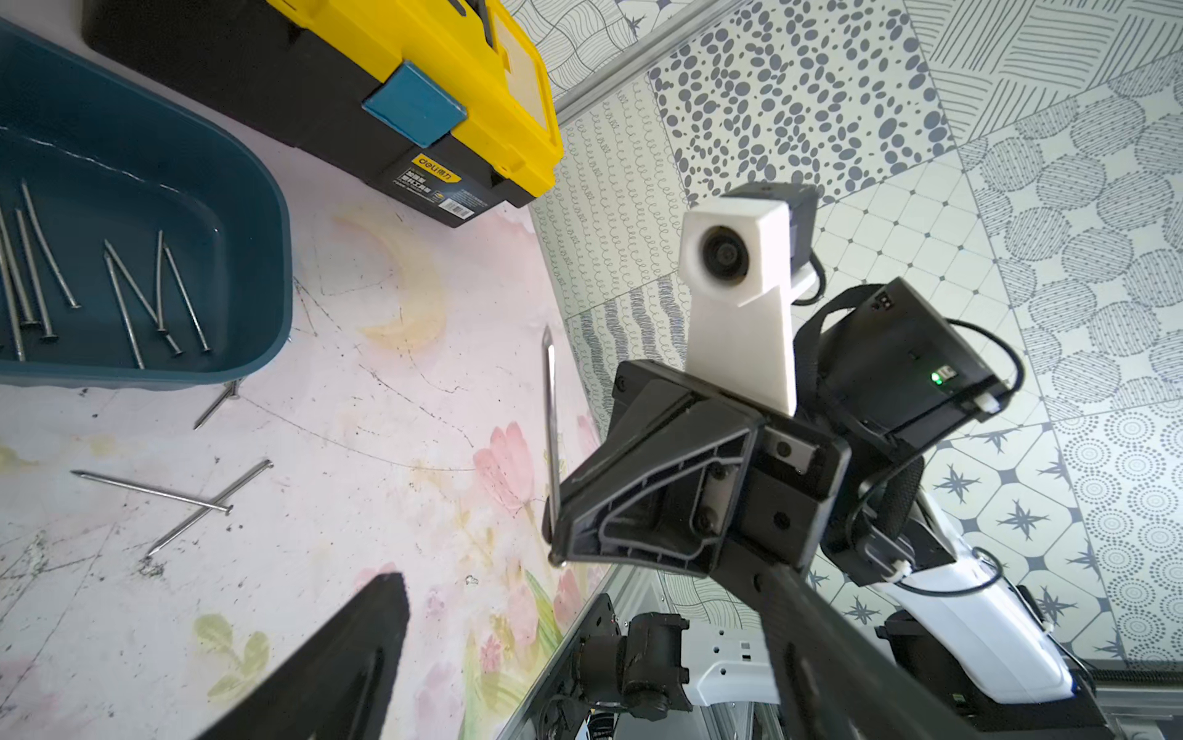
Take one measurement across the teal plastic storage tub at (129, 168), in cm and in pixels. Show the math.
Physical size ≈ 16.6 cm
Edges: (146, 90), (146, 387)
Size in pixels = 387 − 90 = 297 px
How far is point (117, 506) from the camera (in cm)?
23.3
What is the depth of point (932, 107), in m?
0.548
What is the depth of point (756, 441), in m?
0.161
